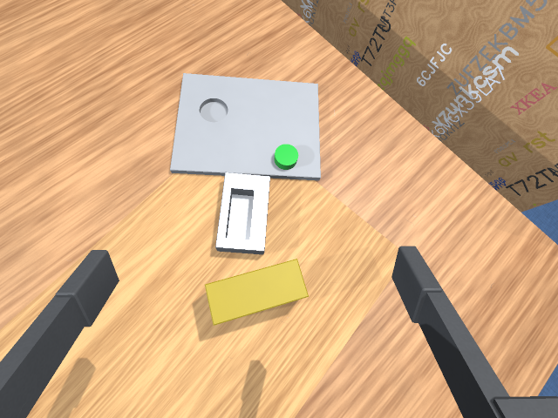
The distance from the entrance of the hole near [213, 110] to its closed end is 6 mm.
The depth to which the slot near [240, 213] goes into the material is 16 mm.
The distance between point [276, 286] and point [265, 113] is 180 mm.
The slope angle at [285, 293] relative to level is 0 degrees.
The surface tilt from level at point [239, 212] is 0 degrees.
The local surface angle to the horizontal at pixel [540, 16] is 90 degrees.
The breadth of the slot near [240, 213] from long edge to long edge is 21 mm.
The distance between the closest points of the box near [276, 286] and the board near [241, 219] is 16 mm.
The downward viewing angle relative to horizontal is 71 degrees.
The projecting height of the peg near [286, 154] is 10 mm.
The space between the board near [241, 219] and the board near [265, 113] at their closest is 4 mm.
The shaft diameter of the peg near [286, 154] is 23 mm.
